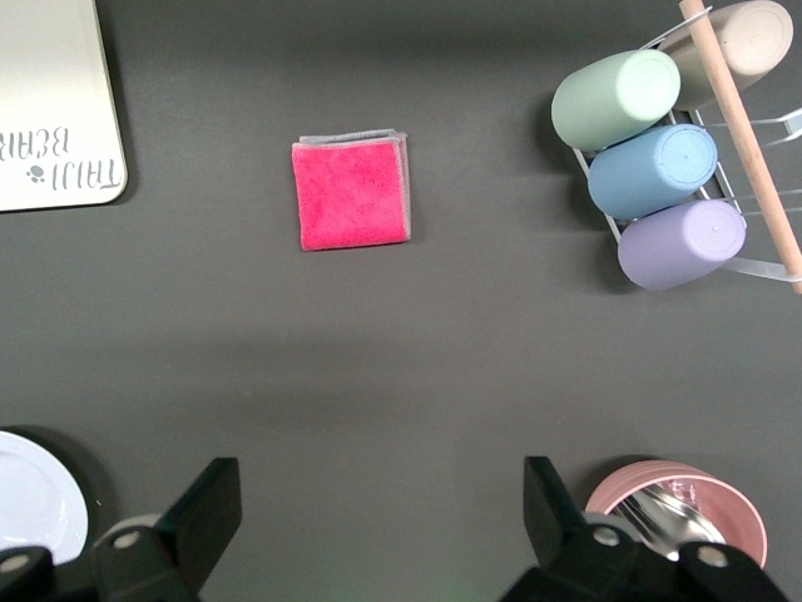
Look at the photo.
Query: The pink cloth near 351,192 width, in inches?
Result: Approximately 4.8 inches
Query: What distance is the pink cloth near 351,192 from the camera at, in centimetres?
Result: Approximately 52.6 centimetres
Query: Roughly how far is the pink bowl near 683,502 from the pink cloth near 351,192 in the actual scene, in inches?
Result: Approximately 20.3 inches
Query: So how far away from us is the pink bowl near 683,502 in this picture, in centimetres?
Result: Approximately 55.3 centimetres
